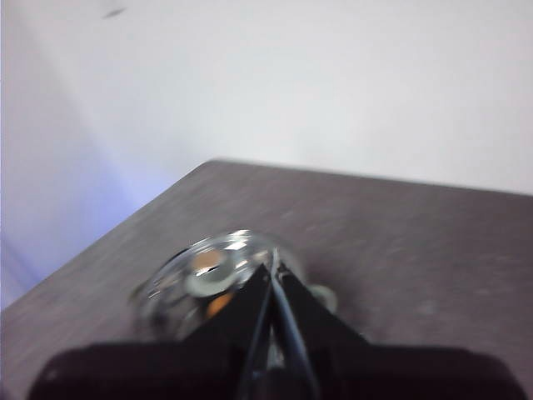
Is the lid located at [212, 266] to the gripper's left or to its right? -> Left
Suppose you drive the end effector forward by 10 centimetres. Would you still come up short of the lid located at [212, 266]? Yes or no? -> Yes
